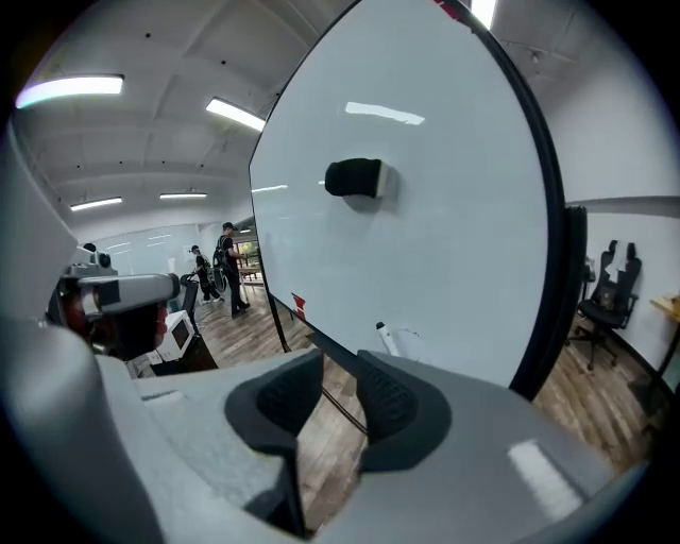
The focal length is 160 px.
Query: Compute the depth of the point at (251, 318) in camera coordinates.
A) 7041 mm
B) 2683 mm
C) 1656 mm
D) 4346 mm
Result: B)
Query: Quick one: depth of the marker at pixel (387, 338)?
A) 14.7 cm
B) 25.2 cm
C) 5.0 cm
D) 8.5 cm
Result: B)
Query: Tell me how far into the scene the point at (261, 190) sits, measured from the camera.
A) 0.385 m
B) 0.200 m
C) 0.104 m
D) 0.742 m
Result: D)
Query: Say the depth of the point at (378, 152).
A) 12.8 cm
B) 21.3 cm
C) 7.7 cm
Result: B)
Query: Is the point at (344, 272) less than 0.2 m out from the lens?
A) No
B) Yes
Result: A)
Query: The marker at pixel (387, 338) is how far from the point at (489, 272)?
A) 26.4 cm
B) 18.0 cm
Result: B)
